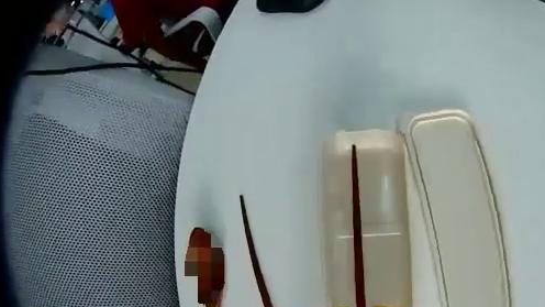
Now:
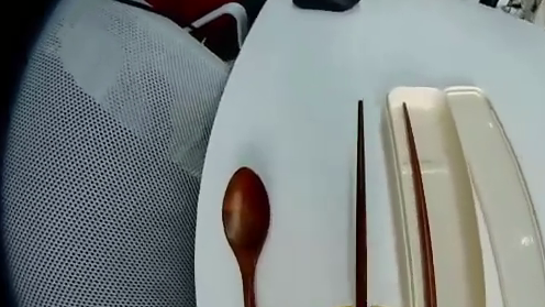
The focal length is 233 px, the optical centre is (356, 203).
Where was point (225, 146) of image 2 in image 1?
[188, 193]
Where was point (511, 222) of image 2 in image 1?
[474, 291]
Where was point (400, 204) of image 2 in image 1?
[339, 269]
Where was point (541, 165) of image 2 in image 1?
[535, 213]
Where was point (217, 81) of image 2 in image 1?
[180, 114]
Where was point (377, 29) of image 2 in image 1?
[344, 32]
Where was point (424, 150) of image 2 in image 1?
[368, 206]
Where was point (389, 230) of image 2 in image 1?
[327, 294]
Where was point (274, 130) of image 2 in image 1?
[225, 178]
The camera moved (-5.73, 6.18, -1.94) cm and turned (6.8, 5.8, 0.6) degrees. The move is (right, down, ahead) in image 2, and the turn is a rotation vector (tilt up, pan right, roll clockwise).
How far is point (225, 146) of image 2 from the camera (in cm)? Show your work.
Match in image 1: (188, 193)
Lens distortion: too large to triangulate
Depth by eye ~ 17.7 cm
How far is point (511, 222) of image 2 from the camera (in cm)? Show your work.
Match in image 1: (474, 291)
Lens distortion: too large to triangulate
Depth by eye ~ 16.0 cm
